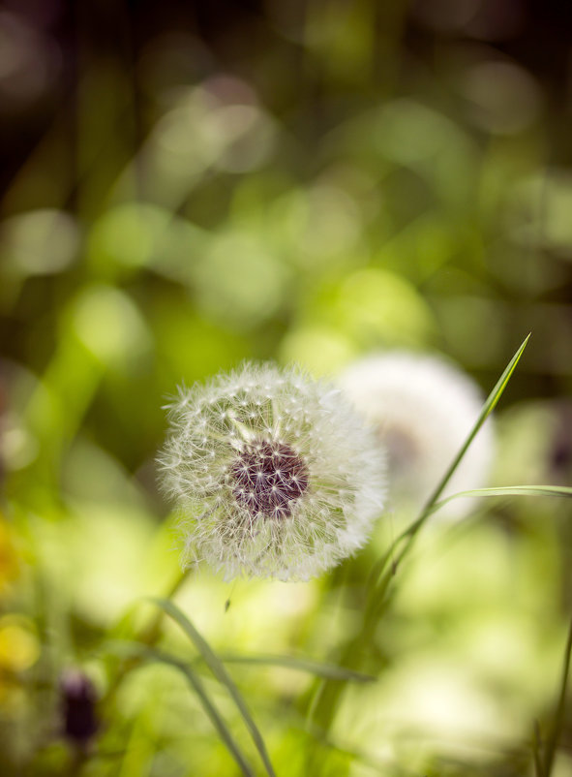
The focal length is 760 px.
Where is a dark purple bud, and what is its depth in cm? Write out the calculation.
Pixel: (77, 707)
Opposite edges: (75, 669), (81, 746)
Span in the image = sqrt((81 - 75)^2 + (746 - 669)^2) = 77 px
True span ≈ 1.8 cm
Distance = focal length * true span / span in the image = 760 * 1.8 / 77 = 17.8 cm
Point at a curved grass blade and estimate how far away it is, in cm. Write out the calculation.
Pixel: (444, 479)
Opposite edges: (373, 595), (529, 333)
Span in the image = sqrt((529 - 373)^2 + (595 - 333)^2) = 305 px
True span ≈ 5.6 cm
Distance = focal length * true span / span in the image = 760 * 5.6 / 305 = 14.0 cm
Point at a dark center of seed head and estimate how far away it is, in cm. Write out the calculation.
Pixel: (269, 479)
Opposite edges: (259, 441), (278, 517)
Span in the image = sqrt((278 - 259)^2 + (517 - 441)^2) = 78 px
True span ≈ 1.5 cm
Distance = focal length * true span / span in the image = 760 * 1.5 / 78 = 14.6 cm
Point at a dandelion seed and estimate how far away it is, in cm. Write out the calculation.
Pixel: (270, 475)
Opposite edges: (171, 415), (367, 531)
Span in the image = sqrt((367 - 171)^2 + (531 - 415)^2) = 228 px
True span ≈ 4.4 cm
Distance = focal length * true span / span in the image = 760 * 4.4 / 228 = 14.7 cm
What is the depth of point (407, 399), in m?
0.25
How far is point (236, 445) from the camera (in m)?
0.15
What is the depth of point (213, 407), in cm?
15.5
